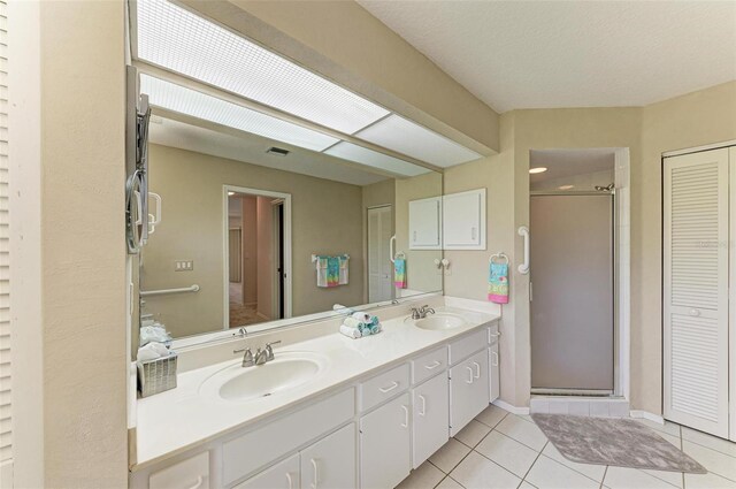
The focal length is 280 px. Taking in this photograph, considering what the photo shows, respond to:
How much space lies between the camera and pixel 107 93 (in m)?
0.67

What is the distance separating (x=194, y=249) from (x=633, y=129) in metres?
3.27

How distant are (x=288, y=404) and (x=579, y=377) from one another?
103 inches

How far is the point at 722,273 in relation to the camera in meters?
1.92

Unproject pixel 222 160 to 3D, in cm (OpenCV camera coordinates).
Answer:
(-82, -47, 157)

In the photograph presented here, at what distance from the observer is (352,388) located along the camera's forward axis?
4.13 feet

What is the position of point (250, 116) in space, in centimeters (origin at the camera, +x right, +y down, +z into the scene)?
(-65, -71, 154)

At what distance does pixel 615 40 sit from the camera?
153 centimetres

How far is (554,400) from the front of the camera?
2.26 metres

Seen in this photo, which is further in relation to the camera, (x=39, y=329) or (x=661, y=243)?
(x=661, y=243)

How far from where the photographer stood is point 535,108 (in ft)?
7.43

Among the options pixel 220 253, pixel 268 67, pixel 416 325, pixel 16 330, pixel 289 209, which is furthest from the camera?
pixel 416 325

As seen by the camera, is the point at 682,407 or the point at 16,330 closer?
the point at 16,330

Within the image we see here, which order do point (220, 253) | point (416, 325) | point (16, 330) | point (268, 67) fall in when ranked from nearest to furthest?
point (16, 330) → point (268, 67) → point (220, 253) → point (416, 325)

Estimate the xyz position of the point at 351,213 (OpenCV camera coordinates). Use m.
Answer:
(-0.13, -0.24, 2.17)

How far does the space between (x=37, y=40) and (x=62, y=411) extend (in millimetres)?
817

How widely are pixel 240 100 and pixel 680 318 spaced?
10.9 feet

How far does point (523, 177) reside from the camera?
89.0 inches

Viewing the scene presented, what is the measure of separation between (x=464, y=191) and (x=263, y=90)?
1.87 metres

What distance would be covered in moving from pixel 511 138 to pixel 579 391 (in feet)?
7.30

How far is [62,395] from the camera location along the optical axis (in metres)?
0.62

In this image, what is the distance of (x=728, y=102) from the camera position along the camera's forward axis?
6.19 feet

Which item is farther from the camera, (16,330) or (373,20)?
(373,20)
